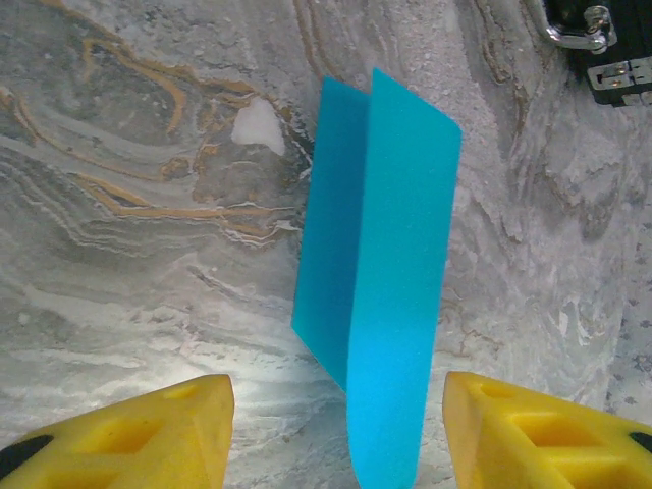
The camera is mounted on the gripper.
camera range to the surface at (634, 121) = 44 cm
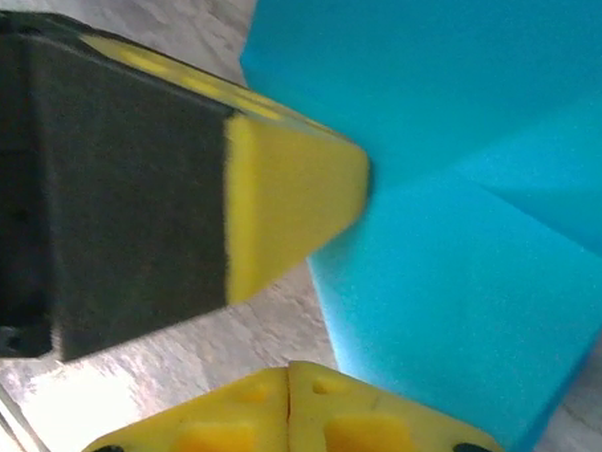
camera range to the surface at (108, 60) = 8 cm
